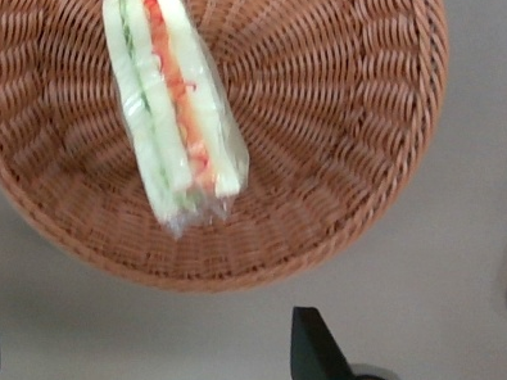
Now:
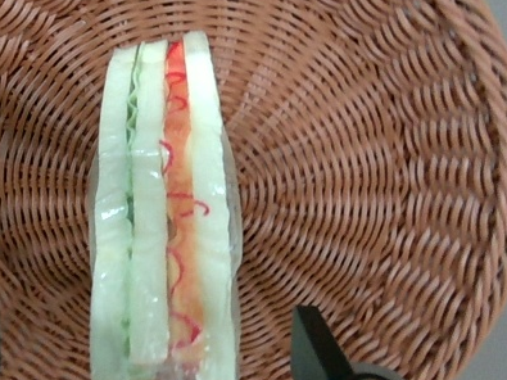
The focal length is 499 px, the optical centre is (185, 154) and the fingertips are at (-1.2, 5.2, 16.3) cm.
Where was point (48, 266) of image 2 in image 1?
[113, 168]
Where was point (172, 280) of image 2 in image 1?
[184, 138]
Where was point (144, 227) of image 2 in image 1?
[157, 110]
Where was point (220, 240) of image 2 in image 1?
[207, 104]
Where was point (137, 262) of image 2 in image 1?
[158, 133]
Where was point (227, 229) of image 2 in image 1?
[211, 95]
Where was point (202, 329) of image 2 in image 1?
[209, 160]
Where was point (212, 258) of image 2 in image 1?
[204, 116]
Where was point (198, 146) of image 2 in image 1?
[177, 46]
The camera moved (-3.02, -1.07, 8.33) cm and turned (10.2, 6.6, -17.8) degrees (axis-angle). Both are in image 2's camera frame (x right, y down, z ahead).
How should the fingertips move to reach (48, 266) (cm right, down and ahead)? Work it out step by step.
Same point in image 1: (113, 168)
Lens distortion: small
Without the rotation = (113, 168) rotated by (-10.2, -6.6, 17.8) degrees = (37, 225)
Shift in y = 225 - 266 = -41 px
Pixels from centre = 225 - 154 = 71 px
Depth = (focal length × move down - pixels from centre × move ahead) / shift = (499 × (-1.07) - 71 × 8.33) / (-41) = (-533.93 - 591.43) / (-41) = -1125.36 / (-41) = 27.4 cm
Right of the camera = (x - centre x) × depth / focal length = (48 - 185) × 27.4 / 499 = -7.5 cm
Down from the camera = (y - centre y) × depth / focal length = (266 - 154) × 27.4 / 499 = 6.1 cm
Offset = (right, down, depth) - fingertips = (-7.5, 6.1, 27.4) - (-1.2, 5.2, 16.3) = (-6.3, 0.9, 11.1) cm
Between the fingers? no
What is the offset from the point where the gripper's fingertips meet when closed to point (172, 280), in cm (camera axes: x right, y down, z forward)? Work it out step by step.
Same point in image 1: (184, 138)
Lens distortion: small
Without the rotation = (184, 138) rotated by (-10.2, -6.6, 17.8) degrees = (118, 218)
Shift in y = 218 - 280 = -62 px
Pixels from centre = 218 - 154 = 64 px
Depth = (focal length × move down - pixels from centre × move ahead) / shift = (499 × (-1.07) - 64 × 8.33) / (-62) = (-533.93 - 533.12) / (-62) = -1067.05 / (-62) = 17.2 cm
Right of the camera = (x - centre x) × depth / focal length = (172 - 185) × 17.2 / 499 = -0.4 cm
Down from the camera = (y - centre y) × depth / focal length = (280 - 154) × 17.2 / 499 = 4.3 cm
Offset = (right, down, depth) - fingertips = (-0.4, 4.3, 17.2) - (-1.2, 5.2, 16.3) = (0.8, -0.9, 0.9) cm
Between the fingers? maybe
